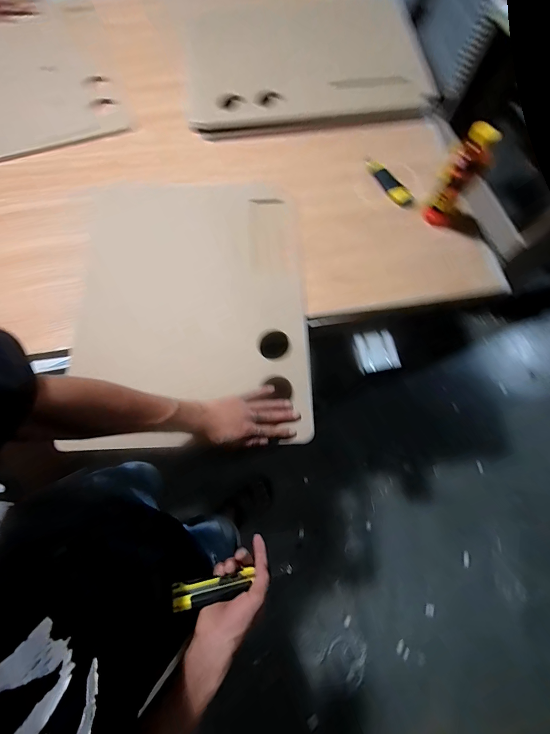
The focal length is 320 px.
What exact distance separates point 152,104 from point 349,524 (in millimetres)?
1584

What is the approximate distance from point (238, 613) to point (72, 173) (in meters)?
0.979

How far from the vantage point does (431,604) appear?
4.001 feet

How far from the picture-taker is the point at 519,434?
1.530 meters

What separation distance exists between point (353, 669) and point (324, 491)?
60.5cm

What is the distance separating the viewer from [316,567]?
1.267 m

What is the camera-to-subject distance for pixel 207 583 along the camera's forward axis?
0.454 meters

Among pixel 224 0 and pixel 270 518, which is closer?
pixel 224 0

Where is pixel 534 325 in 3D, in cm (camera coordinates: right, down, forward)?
(135.6, -21.9, 165.0)

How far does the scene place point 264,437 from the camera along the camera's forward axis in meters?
0.553

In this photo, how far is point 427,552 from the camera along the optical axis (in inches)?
52.27

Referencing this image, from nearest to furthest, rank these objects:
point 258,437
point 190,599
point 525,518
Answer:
point 190,599, point 258,437, point 525,518

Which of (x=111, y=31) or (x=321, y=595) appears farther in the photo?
(x=321, y=595)

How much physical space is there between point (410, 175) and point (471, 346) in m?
1.129

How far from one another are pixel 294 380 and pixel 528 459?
1475mm

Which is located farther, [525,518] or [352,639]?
[525,518]

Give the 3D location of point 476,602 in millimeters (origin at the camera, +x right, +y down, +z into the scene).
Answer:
(760, 889, 1193)

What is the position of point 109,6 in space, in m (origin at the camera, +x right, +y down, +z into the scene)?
(-0.515, -1.119, 0.980)

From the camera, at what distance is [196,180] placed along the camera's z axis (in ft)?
2.499

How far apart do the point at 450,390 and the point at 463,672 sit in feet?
3.564

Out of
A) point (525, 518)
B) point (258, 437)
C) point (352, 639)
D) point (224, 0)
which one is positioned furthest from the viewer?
point (525, 518)

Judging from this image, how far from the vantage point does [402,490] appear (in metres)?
1.358

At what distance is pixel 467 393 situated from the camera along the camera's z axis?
63.31 inches
